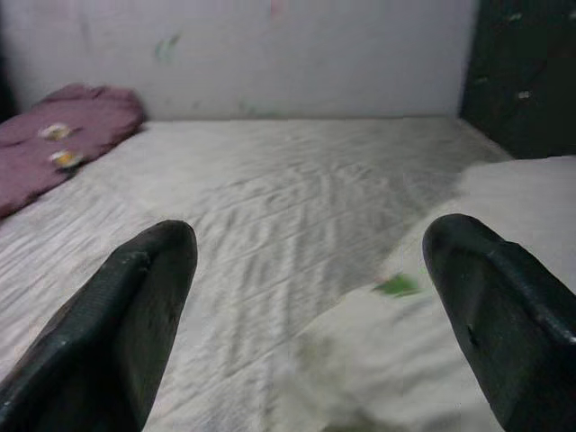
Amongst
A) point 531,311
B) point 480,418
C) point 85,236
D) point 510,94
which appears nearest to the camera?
point 531,311

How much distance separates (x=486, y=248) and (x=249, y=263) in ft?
1.841

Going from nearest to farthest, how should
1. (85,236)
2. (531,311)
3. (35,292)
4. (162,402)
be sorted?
(531,311) → (162,402) → (35,292) → (85,236)

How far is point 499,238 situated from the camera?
0.079 metres

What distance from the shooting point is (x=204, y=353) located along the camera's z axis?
18.06 inches

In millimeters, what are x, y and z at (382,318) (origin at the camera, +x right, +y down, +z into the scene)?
(87, 98, 347)

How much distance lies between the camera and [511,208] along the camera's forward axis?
0.422 m

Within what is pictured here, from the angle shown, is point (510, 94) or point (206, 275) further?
point (510, 94)

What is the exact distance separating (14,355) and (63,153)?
28.71 inches

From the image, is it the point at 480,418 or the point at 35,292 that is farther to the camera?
the point at 35,292

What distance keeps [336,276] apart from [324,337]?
21.9cm

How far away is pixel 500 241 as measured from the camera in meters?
0.077

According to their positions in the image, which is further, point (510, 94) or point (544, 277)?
point (510, 94)

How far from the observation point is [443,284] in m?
0.093

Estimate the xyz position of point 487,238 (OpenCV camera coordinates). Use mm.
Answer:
(43, 5, 79)

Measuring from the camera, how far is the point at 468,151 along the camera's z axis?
1033mm

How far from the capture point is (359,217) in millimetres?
746

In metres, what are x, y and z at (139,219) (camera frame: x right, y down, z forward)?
(-0.317, 0.009, 0.772)

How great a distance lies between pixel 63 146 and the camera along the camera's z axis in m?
1.138

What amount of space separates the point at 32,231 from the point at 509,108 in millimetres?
1191

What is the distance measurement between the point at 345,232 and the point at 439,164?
0.427 meters

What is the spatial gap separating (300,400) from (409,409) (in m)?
0.115

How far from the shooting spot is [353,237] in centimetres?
68.3
